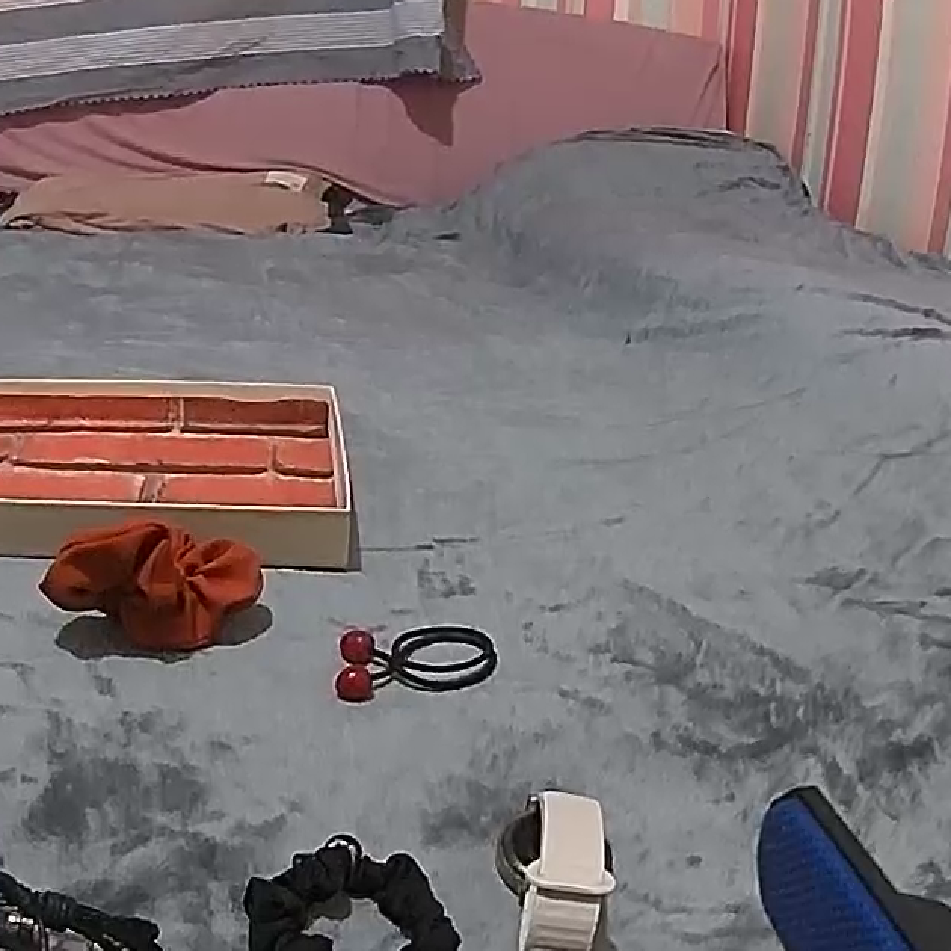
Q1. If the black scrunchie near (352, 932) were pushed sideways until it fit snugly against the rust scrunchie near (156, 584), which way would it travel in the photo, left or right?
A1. left

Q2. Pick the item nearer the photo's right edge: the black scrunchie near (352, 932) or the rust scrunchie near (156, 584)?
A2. the black scrunchie

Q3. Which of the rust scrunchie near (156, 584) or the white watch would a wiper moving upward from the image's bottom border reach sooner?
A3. the white watch

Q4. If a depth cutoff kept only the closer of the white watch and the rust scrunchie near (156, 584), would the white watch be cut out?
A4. no

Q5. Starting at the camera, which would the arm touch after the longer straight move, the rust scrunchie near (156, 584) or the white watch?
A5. the rust scrunchie

